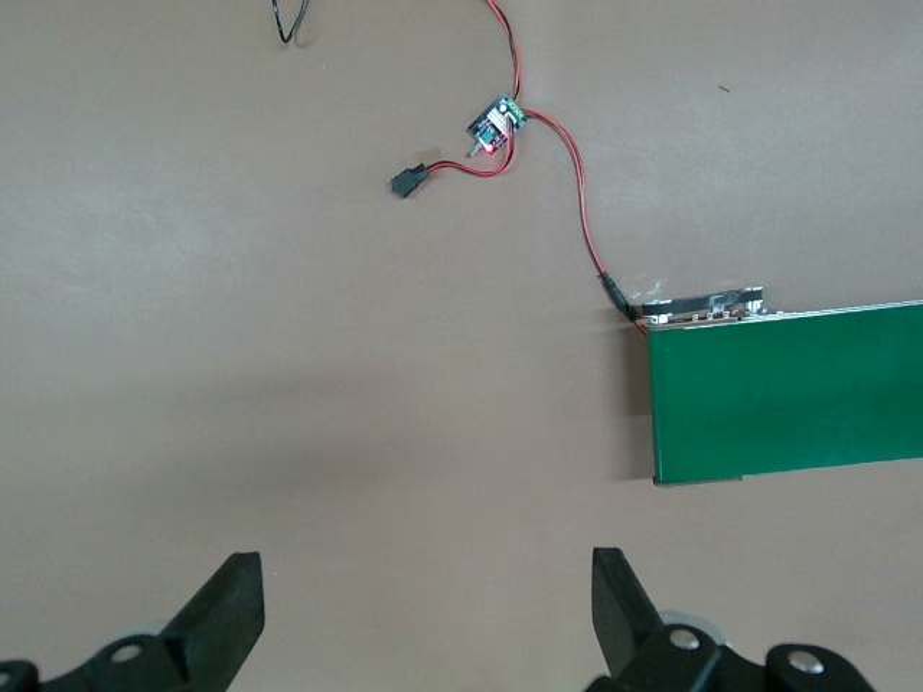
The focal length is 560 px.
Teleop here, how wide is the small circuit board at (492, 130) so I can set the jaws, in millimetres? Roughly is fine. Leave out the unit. 36
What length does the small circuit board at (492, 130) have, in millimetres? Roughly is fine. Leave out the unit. 64
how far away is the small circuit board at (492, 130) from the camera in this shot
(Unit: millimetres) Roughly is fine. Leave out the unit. 543
